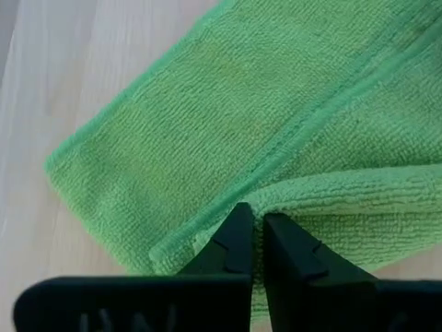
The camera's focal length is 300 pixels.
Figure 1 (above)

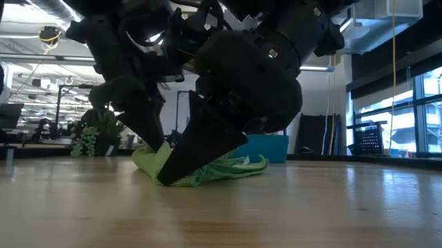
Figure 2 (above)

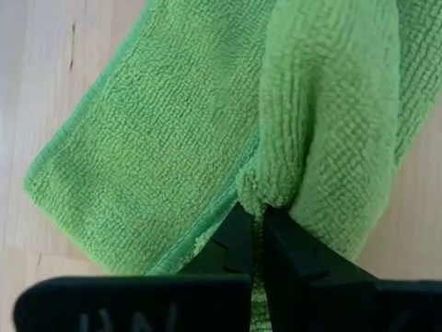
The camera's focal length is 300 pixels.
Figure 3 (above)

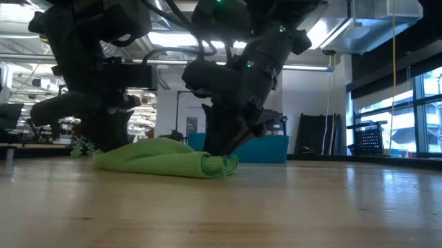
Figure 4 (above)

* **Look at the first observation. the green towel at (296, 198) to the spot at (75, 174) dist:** 10.3 cm.
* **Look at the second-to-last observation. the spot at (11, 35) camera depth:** 12.3 cm.
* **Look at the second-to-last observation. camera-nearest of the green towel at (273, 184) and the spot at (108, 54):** The green towel at (273, 184).
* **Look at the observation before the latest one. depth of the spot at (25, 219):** 12.4 cm.
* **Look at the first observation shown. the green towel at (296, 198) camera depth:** 9.6 cm.
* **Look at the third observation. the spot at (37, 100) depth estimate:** 12.0 cm.
